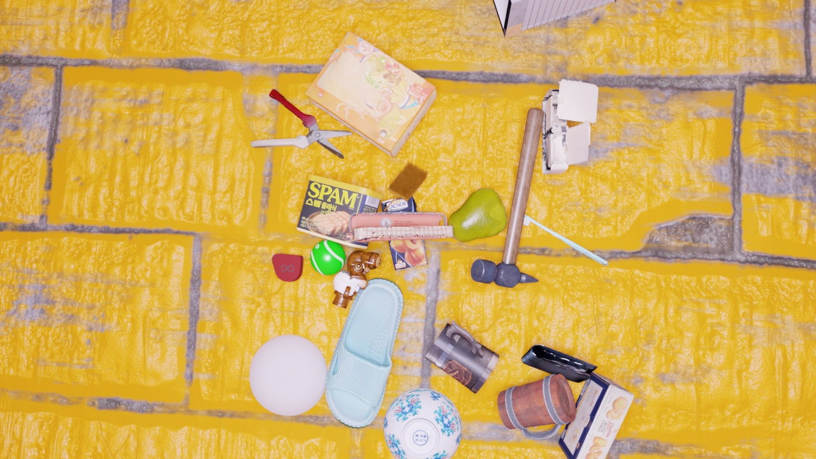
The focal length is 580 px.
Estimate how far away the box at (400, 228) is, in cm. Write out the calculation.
Opposite edges: (349, 229), (451, 226)
Physical span parallel to the image plane: about 17.7 cm
Span in pixels = sqrt((451 - 349)^2 + (229 - 226)^2) = 102 px
Distance = focal length * physical span / span in pixels = 580 * 17.7 / 102 = 100.6 cm
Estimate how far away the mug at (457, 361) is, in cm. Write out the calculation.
Opposite edges: (437, 338), (489, 375)
Physical span parallel to the image plane: about 11.3 cm
Span in pixels = sqrt((489 - 437)^2 + (375 - 338)^2) = 64 px
Distance = focal length * physical span / span in pixels = 580 * 11.3 / 64 = 102.4 cm
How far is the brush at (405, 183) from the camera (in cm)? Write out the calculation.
Opposite edges: (418, 167), (397, 195)
Physical span parallel to the image plane: about 6.3 cm
Span in pixels = sqrt((418 - 397)^2 + (195 - 167)^2) = 35 px
Distance = focal length * physical span / span in pixels = 580 * 6.3 / 35 = 104.4 cm
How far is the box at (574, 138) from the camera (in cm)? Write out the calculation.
Opposite edges: (562, 79), (562, 172)
Physical span parallel to the image plane: about 16.0 cm
Span in pixels = 172 - 79 = 93 px
Distance = focal length * physical span / span in pixels = 580 * 16.0 / 93 = 99.8 cm
